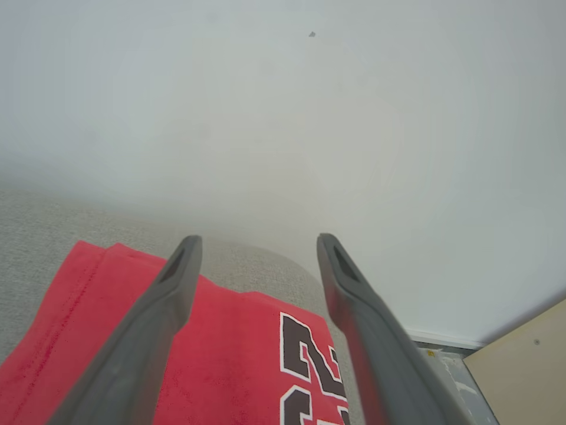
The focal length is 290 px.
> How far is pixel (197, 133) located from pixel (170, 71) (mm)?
70 millimeters.
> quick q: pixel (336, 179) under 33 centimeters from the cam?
No.
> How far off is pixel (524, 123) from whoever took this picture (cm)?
41.4 centimeters.
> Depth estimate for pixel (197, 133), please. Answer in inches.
13.7 inches.
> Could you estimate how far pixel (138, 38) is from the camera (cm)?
28.6 centimeters.
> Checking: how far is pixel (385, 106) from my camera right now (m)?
0.368 meters.
